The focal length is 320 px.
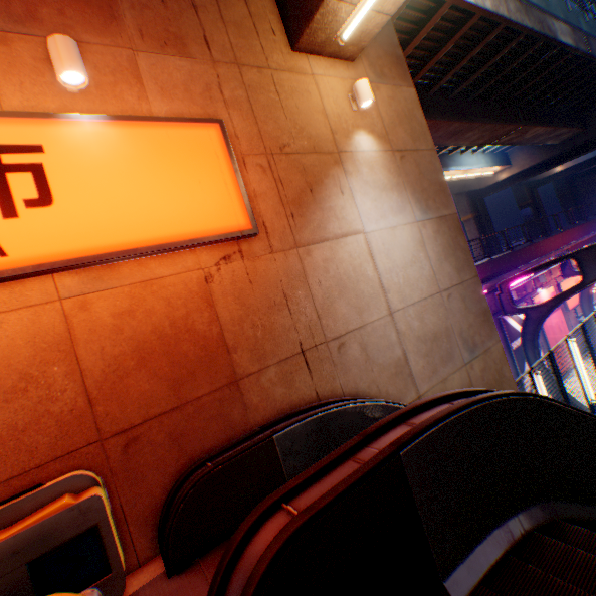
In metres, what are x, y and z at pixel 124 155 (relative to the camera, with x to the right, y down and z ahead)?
(-2.00, -1.64, 3.63)

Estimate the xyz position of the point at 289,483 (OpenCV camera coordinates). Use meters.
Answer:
(-0.05, 1.14, 1.99)

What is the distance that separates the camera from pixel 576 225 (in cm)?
2257

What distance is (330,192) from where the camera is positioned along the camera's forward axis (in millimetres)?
5430

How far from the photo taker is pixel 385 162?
632 cm

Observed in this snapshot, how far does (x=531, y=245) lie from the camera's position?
1837 cm

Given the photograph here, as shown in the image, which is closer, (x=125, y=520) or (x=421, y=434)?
(x=421, y=434)

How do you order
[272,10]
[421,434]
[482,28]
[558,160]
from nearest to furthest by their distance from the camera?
[421,434]
[272,10]
[482,28]
[558,160]

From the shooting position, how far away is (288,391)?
4.42 metres

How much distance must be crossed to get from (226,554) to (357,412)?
283cm

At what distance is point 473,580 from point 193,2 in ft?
23.7

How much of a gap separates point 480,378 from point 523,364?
441 inches

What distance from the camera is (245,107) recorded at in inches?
191

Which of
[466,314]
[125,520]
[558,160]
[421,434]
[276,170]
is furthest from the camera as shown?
[558,160]

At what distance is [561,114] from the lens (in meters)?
22.7

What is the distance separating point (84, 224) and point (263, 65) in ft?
12.9

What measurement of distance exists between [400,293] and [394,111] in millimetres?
3995

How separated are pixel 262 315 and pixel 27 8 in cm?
447

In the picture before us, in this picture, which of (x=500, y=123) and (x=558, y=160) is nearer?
(x=500, y=123)

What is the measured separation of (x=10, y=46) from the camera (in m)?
3.39

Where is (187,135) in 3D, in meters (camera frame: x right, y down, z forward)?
(-1.42, -2.10, 4.07)

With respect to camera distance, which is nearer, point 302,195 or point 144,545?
point 144,545

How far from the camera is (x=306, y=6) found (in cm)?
502
